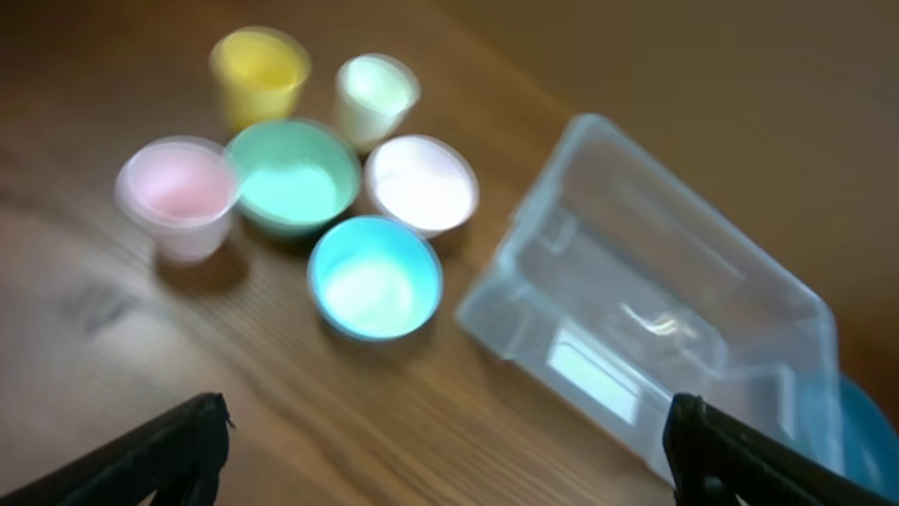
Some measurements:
Looking at the mint green bowl at (295, 162) and the blue bowl at (375, 274), the one closer to the robot's fingers is the blue bowl.
